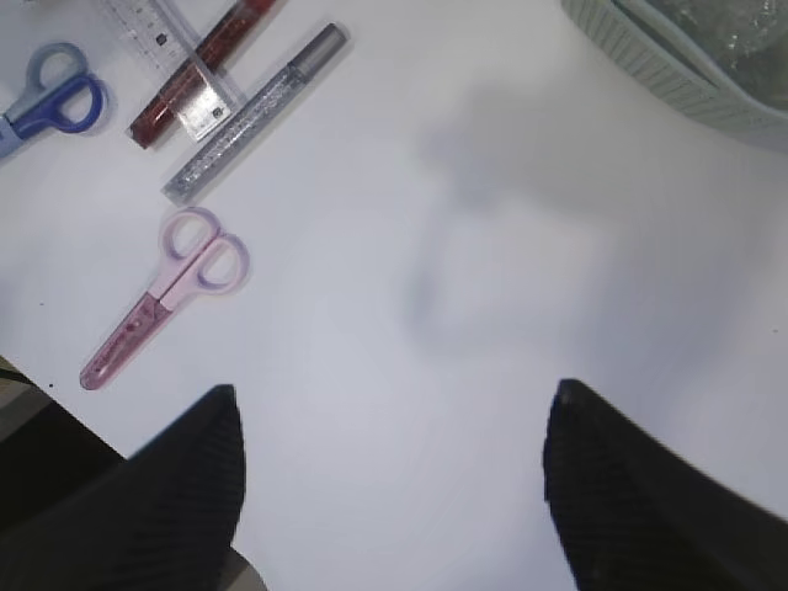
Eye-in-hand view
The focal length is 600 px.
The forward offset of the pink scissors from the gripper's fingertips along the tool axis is 21.3 cm.
